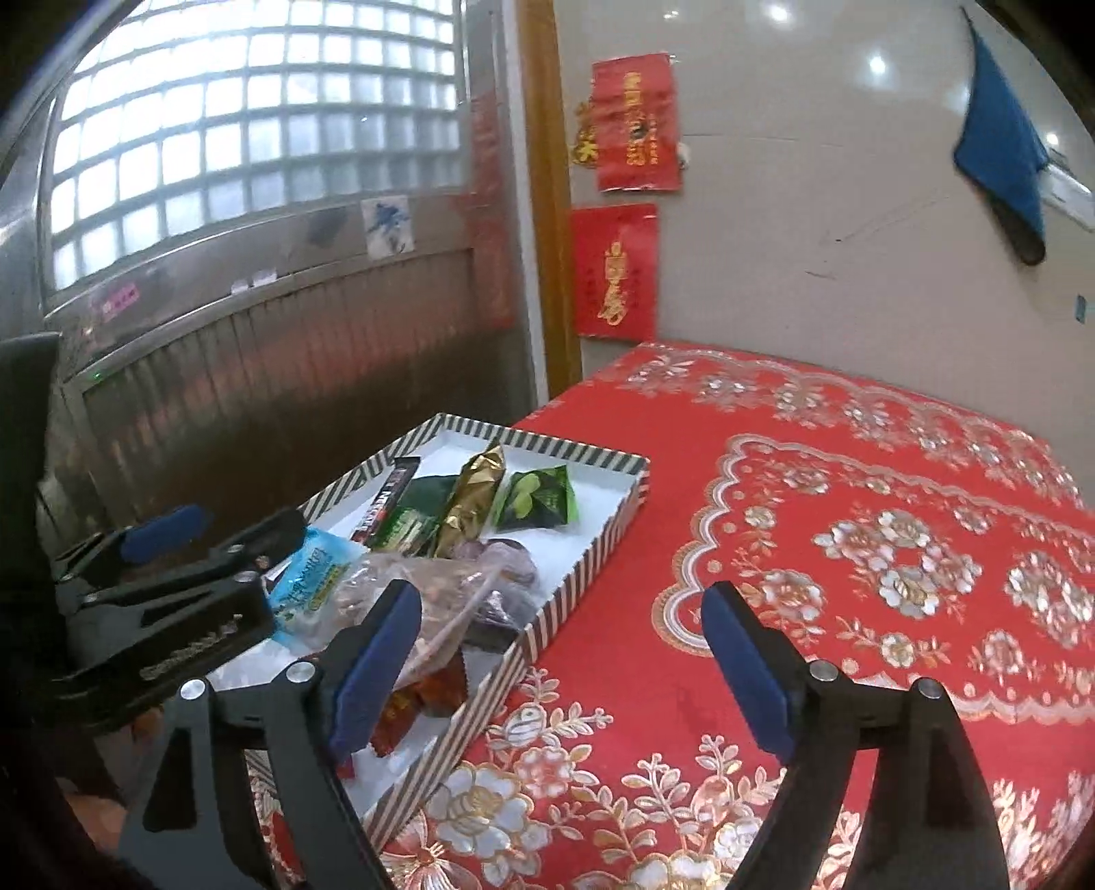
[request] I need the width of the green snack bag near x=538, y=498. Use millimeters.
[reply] 56 mm
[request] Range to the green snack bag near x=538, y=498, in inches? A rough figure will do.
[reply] 12 in
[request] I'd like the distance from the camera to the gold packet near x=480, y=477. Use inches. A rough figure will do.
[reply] 13 in
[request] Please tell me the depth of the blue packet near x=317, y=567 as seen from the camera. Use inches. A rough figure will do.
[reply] 9 in
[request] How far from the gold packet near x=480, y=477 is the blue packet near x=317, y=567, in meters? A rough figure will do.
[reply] 0.15 m
